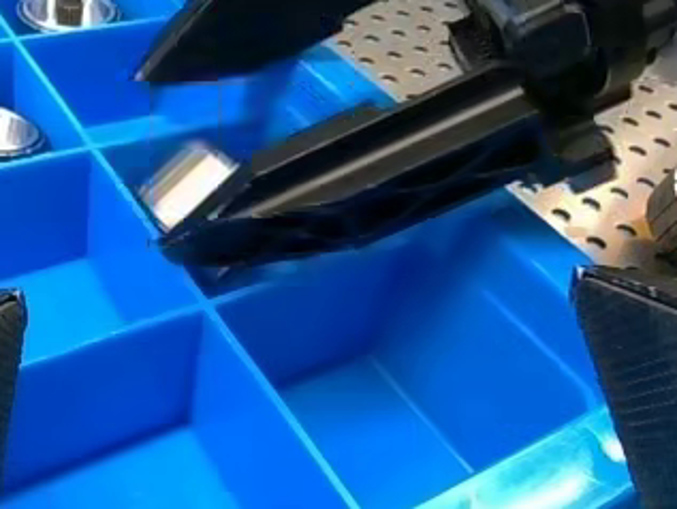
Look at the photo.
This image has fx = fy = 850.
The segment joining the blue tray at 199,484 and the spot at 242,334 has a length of 36mm.
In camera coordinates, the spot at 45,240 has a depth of 210mm.
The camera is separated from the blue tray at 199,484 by 192mm.
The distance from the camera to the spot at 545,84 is 155mm.
